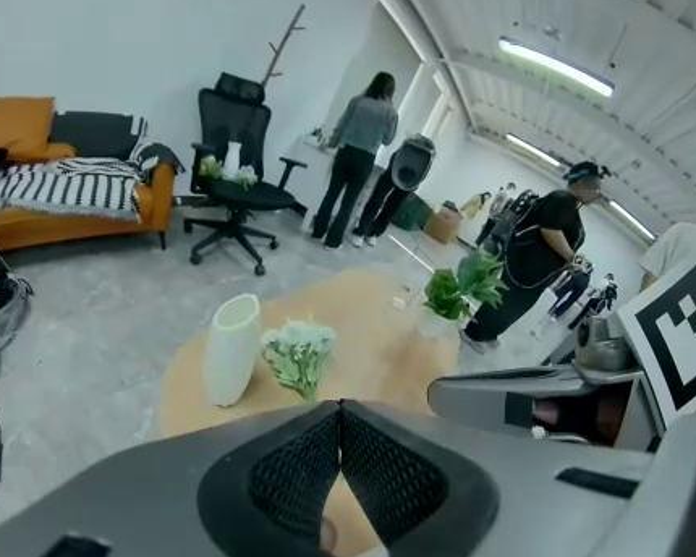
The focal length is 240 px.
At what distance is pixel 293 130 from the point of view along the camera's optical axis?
207.5 centimetres

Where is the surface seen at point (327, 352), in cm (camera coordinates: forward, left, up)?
(45.2, 3.8, -14.0)

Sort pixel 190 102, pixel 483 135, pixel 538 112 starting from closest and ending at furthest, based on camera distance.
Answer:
pixel 190 102 < pixel 538 112 < pixel 483 135

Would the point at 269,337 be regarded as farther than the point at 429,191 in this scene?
No

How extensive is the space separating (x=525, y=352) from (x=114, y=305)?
131.82 inches

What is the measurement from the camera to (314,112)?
211.9 centimetres

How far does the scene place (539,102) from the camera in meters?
2.76

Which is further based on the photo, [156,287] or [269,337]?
[156,287]

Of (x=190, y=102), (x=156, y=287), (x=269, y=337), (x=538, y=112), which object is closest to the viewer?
(x=269, y=337)

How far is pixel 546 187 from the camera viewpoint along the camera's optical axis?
4276 mm

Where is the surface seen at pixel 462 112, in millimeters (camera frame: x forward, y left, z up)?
(4351, -2429, 3507)

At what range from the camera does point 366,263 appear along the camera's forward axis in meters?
2.33

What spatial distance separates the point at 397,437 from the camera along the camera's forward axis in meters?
0.07

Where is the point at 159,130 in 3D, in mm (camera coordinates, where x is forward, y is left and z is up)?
(1245, 1261, 1004)

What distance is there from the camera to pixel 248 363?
12.15 inches

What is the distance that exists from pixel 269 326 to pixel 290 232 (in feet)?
5.68

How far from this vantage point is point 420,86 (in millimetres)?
3135

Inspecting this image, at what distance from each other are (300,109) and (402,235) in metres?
2.42

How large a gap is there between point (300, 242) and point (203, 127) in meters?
1.16

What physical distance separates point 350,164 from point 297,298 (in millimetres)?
1585

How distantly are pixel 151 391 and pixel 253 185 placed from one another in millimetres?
1231

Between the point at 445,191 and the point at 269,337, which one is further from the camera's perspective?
the point at 445,191

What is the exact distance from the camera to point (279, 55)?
1.38m
